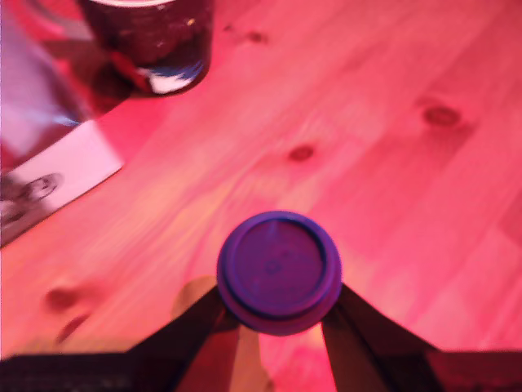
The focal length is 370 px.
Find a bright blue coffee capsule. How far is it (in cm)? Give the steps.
Location: (280, 282)
Opposite edges: (279, 211), (279, 335)
Size in the image = 335 - 211 = 124 px
Real size ≈ 3.1 cm
Depth = focal length · real size / size in the image = 370 · 3.1 / 124 = 9.2 cm
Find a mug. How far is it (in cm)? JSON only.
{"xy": [157, 41], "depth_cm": 19.9}
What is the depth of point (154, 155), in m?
0.23
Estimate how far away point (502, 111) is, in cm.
27.3
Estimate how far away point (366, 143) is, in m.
0.25
